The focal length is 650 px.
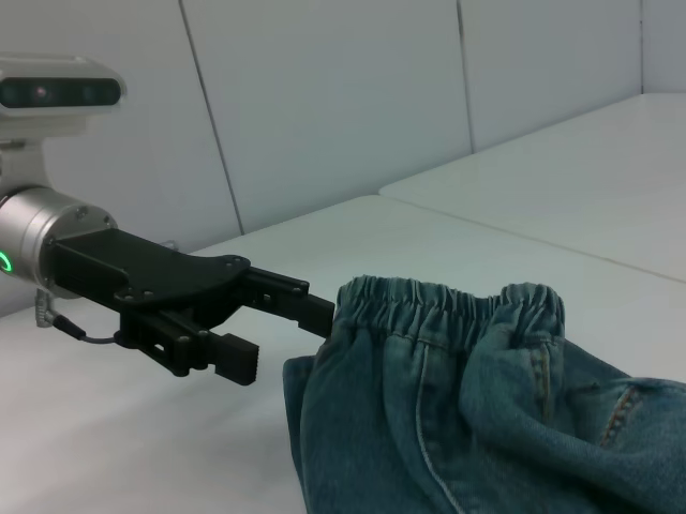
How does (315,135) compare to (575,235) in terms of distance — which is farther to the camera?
(315,135)

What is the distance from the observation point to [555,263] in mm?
607

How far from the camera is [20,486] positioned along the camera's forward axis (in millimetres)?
445

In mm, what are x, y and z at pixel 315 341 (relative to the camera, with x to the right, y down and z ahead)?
(-29, 71, 556)

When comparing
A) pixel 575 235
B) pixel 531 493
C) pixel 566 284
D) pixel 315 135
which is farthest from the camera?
pixel 315 135

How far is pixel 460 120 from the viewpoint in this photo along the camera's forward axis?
3.244 ft

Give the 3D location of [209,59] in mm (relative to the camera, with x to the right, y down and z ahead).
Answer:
(-168, -241, 789)

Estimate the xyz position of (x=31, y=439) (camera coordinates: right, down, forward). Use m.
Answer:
(-0.241, 0.138, 0.497)

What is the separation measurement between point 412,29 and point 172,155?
37.4 centimetres

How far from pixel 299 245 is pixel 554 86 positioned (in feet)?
1.79

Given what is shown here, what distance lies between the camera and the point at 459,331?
1.196ft

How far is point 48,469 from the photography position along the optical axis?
1.501 feet

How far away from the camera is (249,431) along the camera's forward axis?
453 mm

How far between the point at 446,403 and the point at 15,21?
2.023ft

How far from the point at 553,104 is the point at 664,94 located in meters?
0.21

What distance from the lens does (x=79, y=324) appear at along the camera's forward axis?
67.9 cm

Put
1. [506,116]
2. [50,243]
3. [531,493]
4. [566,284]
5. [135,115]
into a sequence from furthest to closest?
[506,116] → [135,115] → [566,284] → [50,243] → [531,493]

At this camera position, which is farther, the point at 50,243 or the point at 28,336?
the point at 28,336

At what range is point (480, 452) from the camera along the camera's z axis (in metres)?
0.33

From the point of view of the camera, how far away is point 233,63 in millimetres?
803

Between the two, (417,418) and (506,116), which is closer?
(417,418)

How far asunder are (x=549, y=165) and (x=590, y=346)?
18.36 inches

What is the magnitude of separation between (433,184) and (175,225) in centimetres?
35.3
